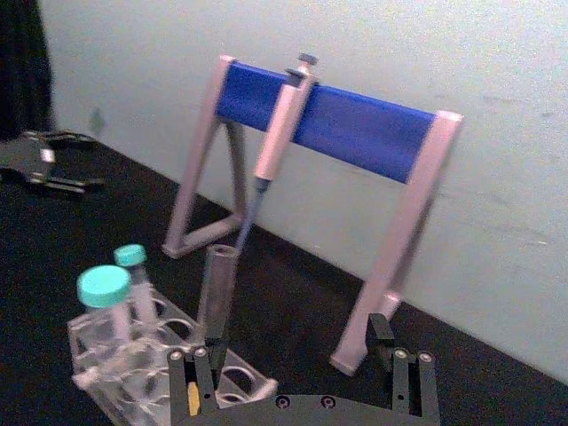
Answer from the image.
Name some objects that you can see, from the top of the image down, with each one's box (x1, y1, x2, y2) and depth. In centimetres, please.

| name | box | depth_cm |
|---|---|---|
| tube with teal cap | [114, 244, 157, 326] | 29.1 |
| tube with teal cap | [77, 265, 130, 345] | 25.1 |

